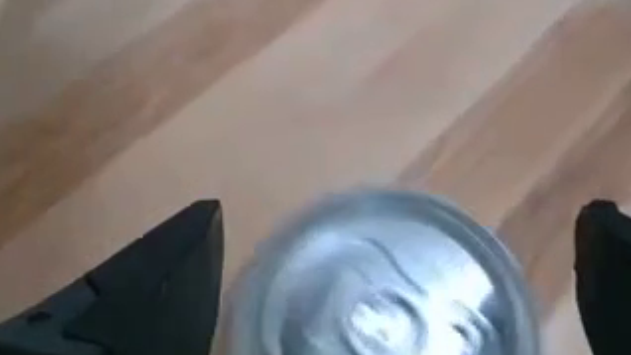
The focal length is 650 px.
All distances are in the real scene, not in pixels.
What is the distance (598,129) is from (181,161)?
0.591 feet

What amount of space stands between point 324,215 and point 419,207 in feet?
0.063

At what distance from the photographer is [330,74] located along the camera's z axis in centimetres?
29.0

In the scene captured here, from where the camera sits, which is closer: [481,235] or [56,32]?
[481,235]

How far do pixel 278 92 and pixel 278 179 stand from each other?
4.4 centimetres

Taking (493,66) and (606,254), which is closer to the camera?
(606,254)

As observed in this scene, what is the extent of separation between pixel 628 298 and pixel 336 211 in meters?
0.056

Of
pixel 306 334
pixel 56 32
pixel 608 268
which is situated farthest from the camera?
pixel 56 32

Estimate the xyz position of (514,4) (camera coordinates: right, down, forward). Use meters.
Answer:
(0.099, -0.086, 0.307)

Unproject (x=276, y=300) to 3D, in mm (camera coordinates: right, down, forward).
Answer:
(-7, 22, 117)

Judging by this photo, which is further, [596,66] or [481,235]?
[596,66]

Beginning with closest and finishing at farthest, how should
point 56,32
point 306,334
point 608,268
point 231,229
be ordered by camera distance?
point 608,268 < point 306,334 < point 231,229 < point 56,32

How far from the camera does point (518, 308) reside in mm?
116

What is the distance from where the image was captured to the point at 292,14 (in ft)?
1.006

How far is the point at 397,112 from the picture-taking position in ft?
0.918

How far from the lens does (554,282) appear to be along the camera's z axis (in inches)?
9.59

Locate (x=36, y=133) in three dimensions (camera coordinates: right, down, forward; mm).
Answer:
(-120, -19, 279)

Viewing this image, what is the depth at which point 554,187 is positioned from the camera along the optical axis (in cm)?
26.2

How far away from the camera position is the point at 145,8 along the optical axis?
12.21 inches

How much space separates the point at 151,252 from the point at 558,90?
9.67 inches

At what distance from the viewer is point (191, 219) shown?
95 mm

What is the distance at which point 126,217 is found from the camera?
0.260 m

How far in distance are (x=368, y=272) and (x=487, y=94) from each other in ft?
0.609
